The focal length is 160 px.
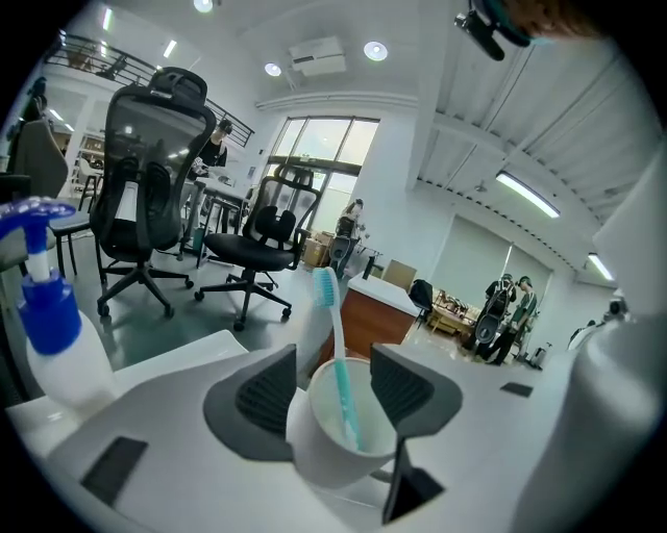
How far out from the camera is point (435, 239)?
3033 millimetres

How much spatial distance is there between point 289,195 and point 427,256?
3086 mm

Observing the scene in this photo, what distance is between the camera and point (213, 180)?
1097 millimetres

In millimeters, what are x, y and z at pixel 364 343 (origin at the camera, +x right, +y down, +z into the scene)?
(180, 447, 866)

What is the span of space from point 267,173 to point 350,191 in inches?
114.78

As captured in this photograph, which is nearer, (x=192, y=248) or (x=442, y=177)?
(x=192, y=248)

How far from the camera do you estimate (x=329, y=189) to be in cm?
393.7

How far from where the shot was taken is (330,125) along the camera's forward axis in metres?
3.80

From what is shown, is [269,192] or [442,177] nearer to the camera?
[269,192]

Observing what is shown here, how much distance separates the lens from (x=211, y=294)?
0.96m

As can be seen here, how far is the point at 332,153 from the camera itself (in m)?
3.81

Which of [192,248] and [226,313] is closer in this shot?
[226,313]

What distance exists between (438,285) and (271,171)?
18.677 feet

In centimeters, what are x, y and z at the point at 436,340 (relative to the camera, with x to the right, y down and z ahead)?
(167.3, 120.6, 217.2)

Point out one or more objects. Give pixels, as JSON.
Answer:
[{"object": "cup", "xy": [330, 442]}]

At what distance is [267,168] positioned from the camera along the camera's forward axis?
14.589 feet

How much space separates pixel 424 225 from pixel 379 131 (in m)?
2.69

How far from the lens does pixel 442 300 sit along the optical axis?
112.07 inches
